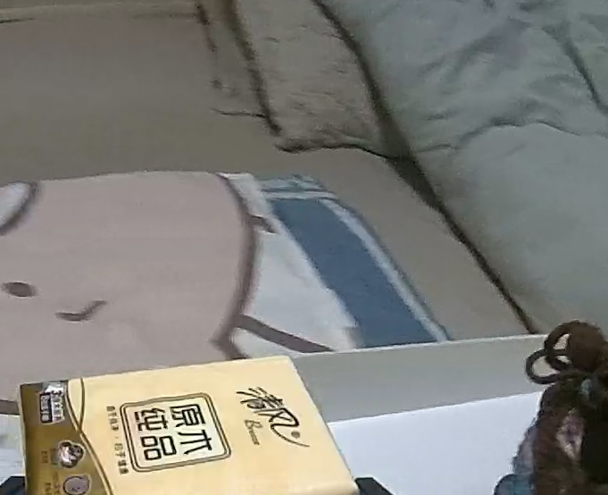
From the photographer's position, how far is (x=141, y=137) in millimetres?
701

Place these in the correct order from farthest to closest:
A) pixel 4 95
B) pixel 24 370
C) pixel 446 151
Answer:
pixel 4 95, pixel 446 151, pixel 24 370

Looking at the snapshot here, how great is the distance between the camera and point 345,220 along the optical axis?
57.6 centimetres

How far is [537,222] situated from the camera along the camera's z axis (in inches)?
21.25

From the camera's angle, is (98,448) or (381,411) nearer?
(98,448)

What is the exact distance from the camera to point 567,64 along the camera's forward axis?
66.7 cm

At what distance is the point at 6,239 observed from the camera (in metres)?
0.474

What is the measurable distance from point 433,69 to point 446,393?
36.8cm

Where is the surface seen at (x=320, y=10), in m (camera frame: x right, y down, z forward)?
(0.027, -0.289, 0.777)

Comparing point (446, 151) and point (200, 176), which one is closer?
point (200, 176)

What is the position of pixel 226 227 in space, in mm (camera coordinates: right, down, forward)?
(-60, -16, 519)

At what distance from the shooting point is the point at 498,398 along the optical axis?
0.430 metres

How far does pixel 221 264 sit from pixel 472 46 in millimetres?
370

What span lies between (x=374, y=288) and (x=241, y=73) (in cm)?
43.4

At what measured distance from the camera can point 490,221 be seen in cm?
58.0

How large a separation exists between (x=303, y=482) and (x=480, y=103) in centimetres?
55.9

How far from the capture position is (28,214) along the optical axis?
49.7 cm

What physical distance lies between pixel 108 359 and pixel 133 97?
464 mm

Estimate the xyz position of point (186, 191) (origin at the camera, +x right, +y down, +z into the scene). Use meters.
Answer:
(-0.098, -0.047, 0.553)

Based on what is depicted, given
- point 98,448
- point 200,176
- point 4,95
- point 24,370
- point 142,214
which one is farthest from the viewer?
point 4,95

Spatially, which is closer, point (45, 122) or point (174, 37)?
point (45, 122)

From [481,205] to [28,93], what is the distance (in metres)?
0.527

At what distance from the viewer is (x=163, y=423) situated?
13.7 centimetres
